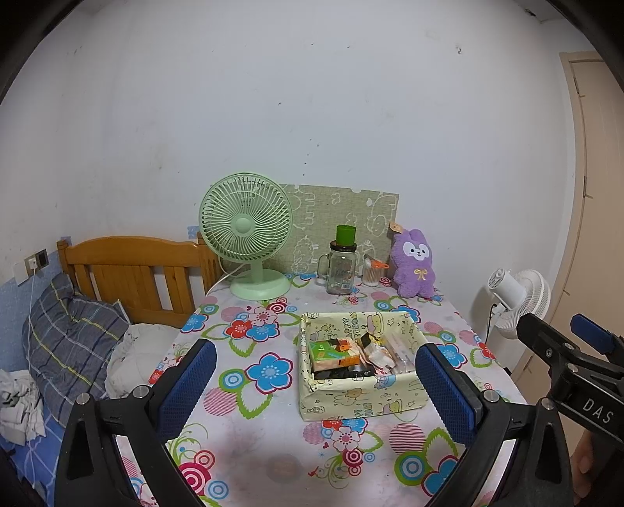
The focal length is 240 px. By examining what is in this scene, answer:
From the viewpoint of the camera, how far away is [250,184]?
47.2 centimetres

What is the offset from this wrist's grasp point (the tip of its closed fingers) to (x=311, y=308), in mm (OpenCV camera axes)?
(-9, 56, 467)

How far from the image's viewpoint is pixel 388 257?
2.576 ft

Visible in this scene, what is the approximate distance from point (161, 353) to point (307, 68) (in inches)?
35.17

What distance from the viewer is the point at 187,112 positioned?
562 mm

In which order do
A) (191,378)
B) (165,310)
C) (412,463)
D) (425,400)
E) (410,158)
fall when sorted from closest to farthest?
1. (191,378)
2. (412,463)
3. (425,400)
4. (410,158)
5. (165,310)

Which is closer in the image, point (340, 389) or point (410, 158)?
point (340, 389)

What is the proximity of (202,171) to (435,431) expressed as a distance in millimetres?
861

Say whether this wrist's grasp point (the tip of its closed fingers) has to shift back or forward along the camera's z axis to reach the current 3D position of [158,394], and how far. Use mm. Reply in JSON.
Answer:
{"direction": "back", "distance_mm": 68}

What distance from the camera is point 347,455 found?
0.25 meters

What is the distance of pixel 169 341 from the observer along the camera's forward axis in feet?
1.73

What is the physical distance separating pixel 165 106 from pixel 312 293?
0.80 m

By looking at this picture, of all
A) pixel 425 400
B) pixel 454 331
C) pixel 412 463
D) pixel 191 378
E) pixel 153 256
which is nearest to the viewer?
pixel 191 378

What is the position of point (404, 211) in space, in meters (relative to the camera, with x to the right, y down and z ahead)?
(0.292, -0.199, 0.724)

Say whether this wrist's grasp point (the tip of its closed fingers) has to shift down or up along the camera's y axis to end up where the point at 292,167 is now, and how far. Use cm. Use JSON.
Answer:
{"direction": "up", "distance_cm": 34.6}

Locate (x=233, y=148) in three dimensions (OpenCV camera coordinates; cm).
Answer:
(-24.4, -37.7, 62.7)

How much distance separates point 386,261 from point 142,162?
928mm

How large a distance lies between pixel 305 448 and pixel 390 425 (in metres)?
0.13

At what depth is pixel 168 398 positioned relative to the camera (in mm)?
63

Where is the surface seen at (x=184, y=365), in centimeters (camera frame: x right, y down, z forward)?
(-5.3, 3.8, 8.3)

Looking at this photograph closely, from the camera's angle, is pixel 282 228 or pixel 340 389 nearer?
pixel 340 389

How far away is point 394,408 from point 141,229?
0.93 meters

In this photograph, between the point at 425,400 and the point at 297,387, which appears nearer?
the point at 425,400

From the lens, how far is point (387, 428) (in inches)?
11.39

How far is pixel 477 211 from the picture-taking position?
720mm

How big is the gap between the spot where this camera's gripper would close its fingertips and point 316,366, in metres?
0.23

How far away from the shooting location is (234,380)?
1.200 feet
